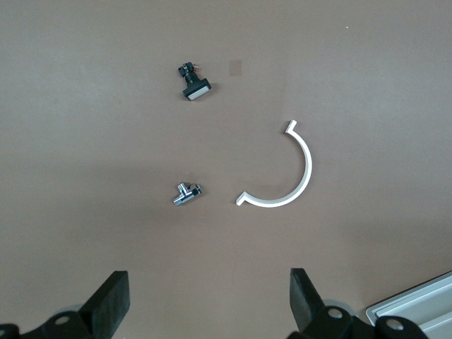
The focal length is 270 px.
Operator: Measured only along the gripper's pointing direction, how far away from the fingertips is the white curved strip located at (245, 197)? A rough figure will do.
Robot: The forward offset of the white curved strip located at (245, 197) from the gripper's fingertips along the approach axis is 37 cm.
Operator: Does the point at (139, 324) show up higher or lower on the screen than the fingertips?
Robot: The point at (139, 324) is lower in the picture.
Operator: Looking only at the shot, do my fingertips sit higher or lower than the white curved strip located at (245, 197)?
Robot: In the shot, the fingertips appear lower than the white curved strip located at (245, 197).
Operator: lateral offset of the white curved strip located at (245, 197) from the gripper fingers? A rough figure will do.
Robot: Laterally, the white curved strip located at (245, 197) lies away from the gripper tips by 4 cm right.
